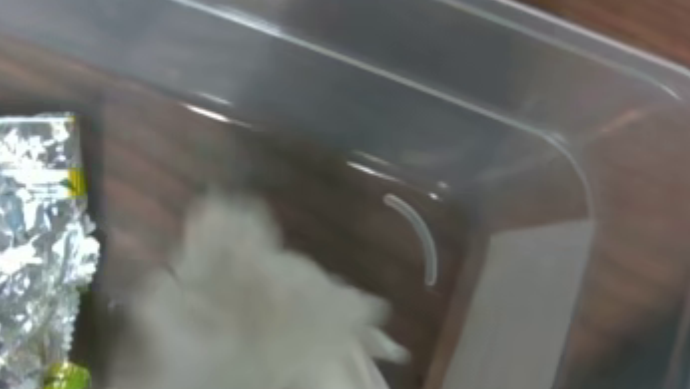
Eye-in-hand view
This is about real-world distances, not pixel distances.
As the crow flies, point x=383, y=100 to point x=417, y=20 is 0.043 m.
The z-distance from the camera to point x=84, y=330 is 0.185 m.
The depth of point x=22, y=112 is 0.191 m.
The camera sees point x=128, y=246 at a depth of 0.192 m.
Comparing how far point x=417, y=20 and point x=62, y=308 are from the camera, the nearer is point x=417, y=20.
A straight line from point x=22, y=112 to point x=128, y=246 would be 0.053 m long.
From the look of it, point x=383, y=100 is 0.168 m from the camera.
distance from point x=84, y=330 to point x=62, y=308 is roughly 0.019 m
